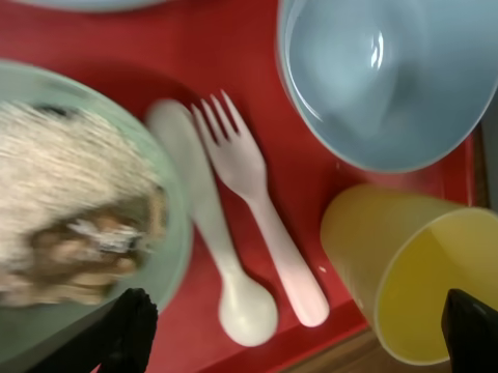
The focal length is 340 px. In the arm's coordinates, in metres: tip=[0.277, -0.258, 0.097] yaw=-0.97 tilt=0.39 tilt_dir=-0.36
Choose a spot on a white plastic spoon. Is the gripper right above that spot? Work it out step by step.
White plastic spoon: at (247, 309)
Spot straight below the gripper: (240, 207)
Error right in the image ≈ 0.001 m
Error up in the image ≈ -0.064 m
Image right, in the arm's axes = (cos(yaw), sin(yaw)) = (cos(-0.97), sin(-0.97)) = (0.565, -0.825)
Image up, in the arm's axes = (-sin(yaw), cos(yaw)) = (0.825, 0.565)
Move = error right × image right + error up × image up = 0.001 × (0.565, -0.825) + (-0.064) × (0.825, 0.565) = (-0.052, -0.037) m
Target = tip + move = (0.277, -0.258) + (-0.052, -0.037) = (0.225, -0.295) m
Length of the move = √((-0.052)² + (-0.037)²) = 0.064 m
Lined up (within 0.02 m)? 0.064 ≥ 0.02, so no
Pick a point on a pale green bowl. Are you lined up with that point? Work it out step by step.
Pale green bowl: at (6, 332)
Spot straight below the gripper: (240, 207)
Error right in the image ≈ -0.105 m
Error up in the image ≈ -0.040 m
Image right, in the arm's axes = (cos(yaw), sin(yaw)) = (cos(-0.97), sin(-0.97)) = (0.565, -0.825)
Image up, in the arm's axes = (-sin(yaw), cos(yaw)) = (0.825, 0.565)
Move = error right × image right + error up × image up = -0.105 × (0.565, -0.825) + (-0.040) × (0.825, 0.565) = (-0.092, 0.064) m
Target = tip + move = (0.277, -0.258) + (-0.092, 0.064) = (0.185, -0.194) m
Length of the move = √((-0.092)² + 0.064²) = 0.112 m
Lined up (within 0.02 m)? 0.112 ≥ 0.02, so no
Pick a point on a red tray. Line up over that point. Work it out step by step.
Red tray: at (180, 50)
Spot straight below the gripper: (240, 207)
Error right in the image ≈ -0.026 m
Error up in the image ≈ 0.080 m
Image right, in the arm's axes = (cos(yaw), sin(yaw)) = (cos(-0.97), sin(-0.97)) = (0.565, -0.825)
Image up, in the arm's axes = (-sin(yaw), cos(yaw)) = (0.825, 0.565)
Move = error right × image right + error up × image up = -0.026 × (0.565, -0.825) + 0.080 × (0.825, 0.565) = (0.051, 0.067) m
Target = tip + move = (0.277, -0.258) + (0.051, 0.067) = (0.328, -0.191) m
Length of the move = √(0.051² + 0.067²) = 0.084 m
Lined up to begin with (within 0.02 m)? 0.084 ≥ 0.02, so no
